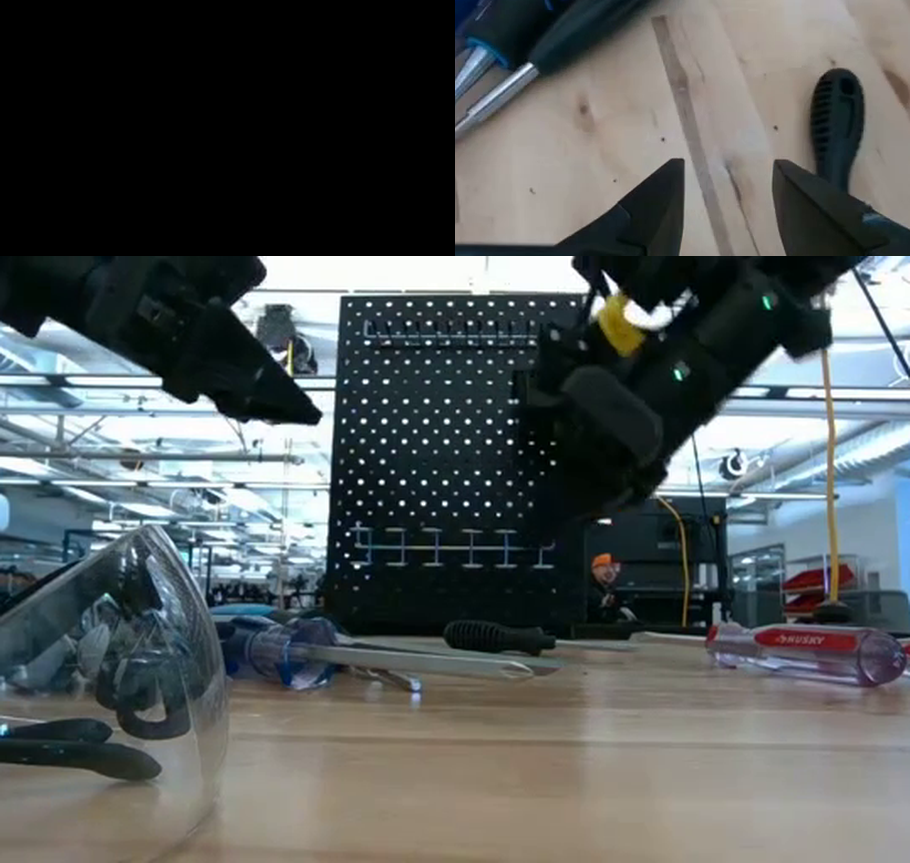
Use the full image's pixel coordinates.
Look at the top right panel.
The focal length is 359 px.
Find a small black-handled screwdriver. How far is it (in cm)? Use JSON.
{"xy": [836, 124], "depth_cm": 18.1}
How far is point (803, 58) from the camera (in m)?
0.223
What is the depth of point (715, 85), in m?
0.210
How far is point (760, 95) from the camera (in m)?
0.209
